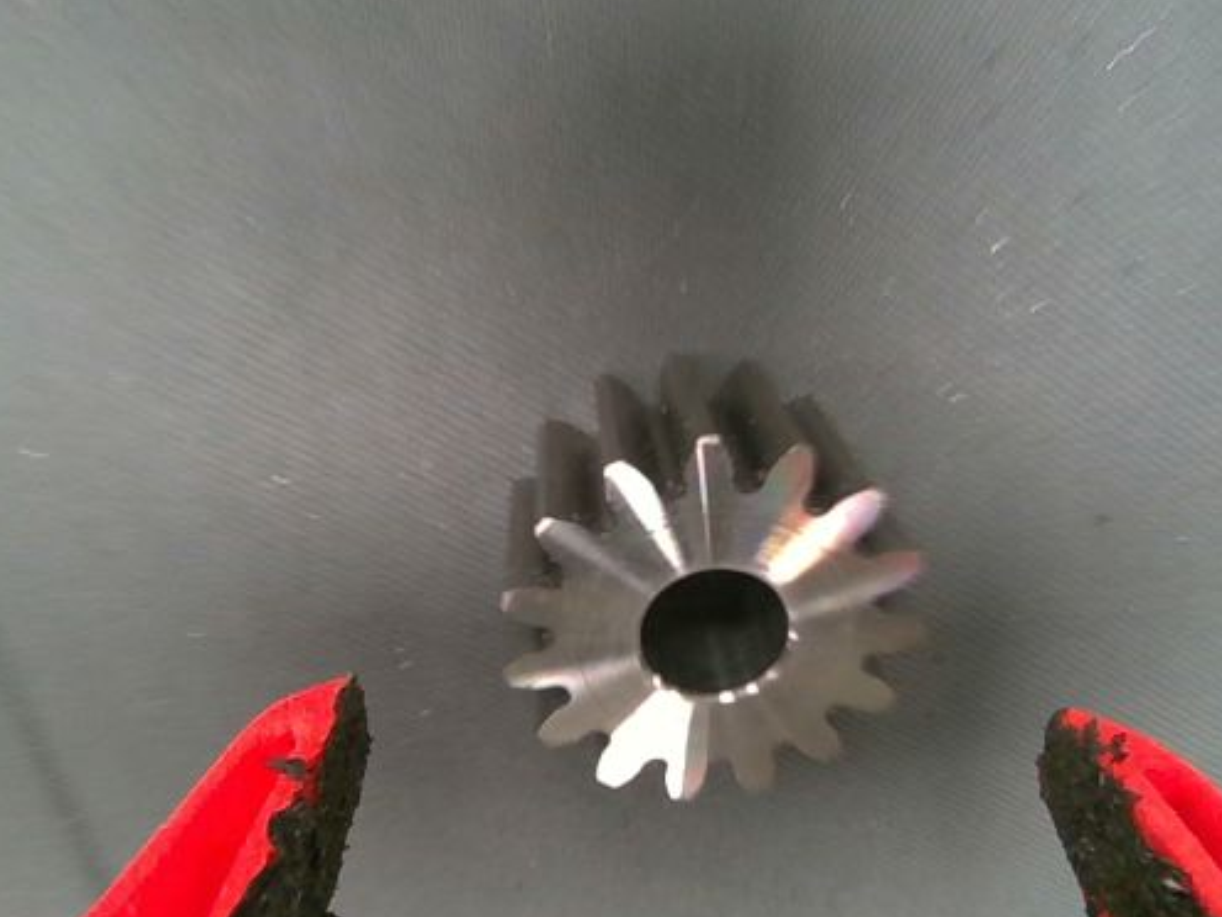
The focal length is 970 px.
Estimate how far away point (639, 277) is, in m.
0.105
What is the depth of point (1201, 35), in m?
0.098
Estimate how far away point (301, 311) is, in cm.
10.3
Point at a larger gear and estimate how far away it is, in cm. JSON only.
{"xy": [691, 585], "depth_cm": 10.4}
